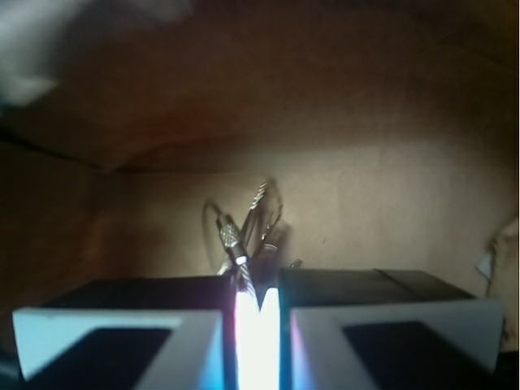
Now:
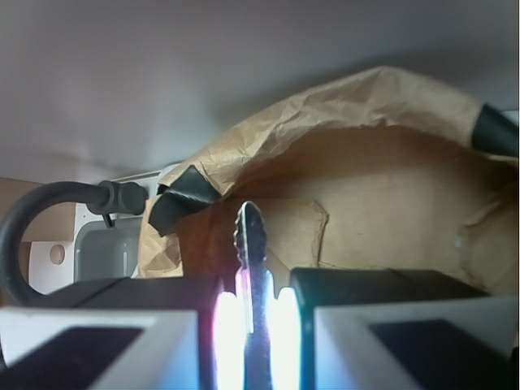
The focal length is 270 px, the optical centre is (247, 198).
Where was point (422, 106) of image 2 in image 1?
out of view
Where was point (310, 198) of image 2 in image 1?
[255, 179]
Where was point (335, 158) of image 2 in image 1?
[300, 114]
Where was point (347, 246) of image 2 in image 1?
[307, 261]
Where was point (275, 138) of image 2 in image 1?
out of view
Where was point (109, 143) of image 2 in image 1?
out of view
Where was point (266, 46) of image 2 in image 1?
out of view
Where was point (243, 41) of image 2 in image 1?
out of view
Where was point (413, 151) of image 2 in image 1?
[425, 111]
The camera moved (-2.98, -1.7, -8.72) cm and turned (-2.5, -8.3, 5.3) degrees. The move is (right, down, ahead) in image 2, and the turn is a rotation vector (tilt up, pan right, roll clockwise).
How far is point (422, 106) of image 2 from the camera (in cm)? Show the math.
In image 1: out of view, so can't triangulate
Estimated depth ≈ 10.8 cm
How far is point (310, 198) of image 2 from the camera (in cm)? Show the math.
In image 1: (255, 179)
Lens distortion: small
Without the rotation = (255, 179) rotated by (2.5, 8.3, -5.3) degrees = (292, 164)
Shift in y = 164 - 198 = -34 px
Pixels from centre = 164 - 198 = -34 px
Depth = (focal length * move down - pixels from centre * move ahead) / shift = (270 * (-1.7) - (-34) * (-8.72)) / (-34) = (-459 - 296.48) / (-34) = -755.48 / (-34) = 22.2 cm
